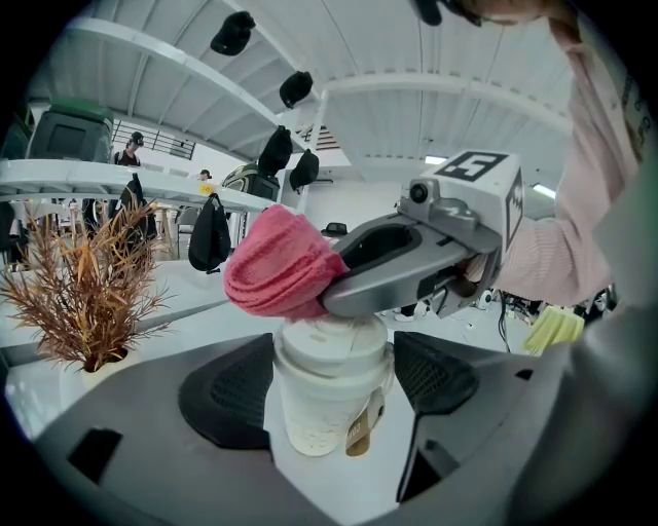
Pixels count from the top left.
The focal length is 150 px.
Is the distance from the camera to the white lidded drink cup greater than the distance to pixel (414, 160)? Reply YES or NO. NO
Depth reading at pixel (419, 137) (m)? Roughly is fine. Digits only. 2.0
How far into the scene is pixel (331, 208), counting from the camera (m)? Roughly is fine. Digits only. 4.4
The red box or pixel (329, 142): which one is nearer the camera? Not in this picture
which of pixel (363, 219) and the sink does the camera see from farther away Not in the image
